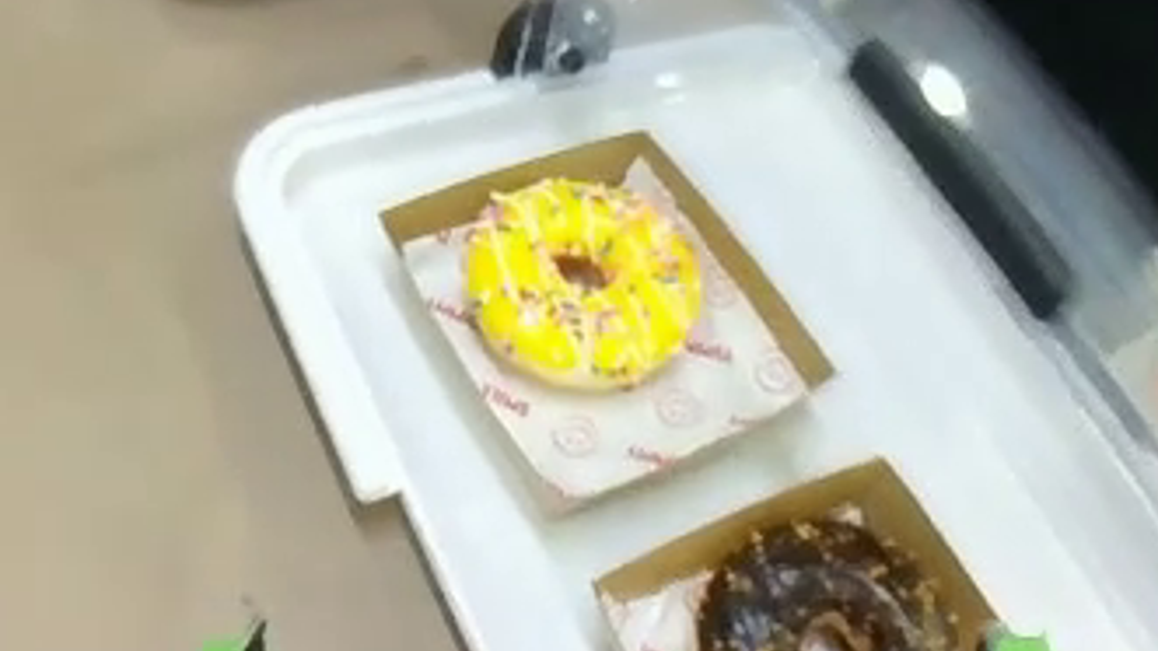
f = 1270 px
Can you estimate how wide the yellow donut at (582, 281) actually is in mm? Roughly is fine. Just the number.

90

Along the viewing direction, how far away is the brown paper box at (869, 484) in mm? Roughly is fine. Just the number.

458

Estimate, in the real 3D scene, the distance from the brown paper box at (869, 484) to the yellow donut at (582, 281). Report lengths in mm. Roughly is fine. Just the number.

134

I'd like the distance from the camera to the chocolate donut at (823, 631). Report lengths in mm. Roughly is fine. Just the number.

415

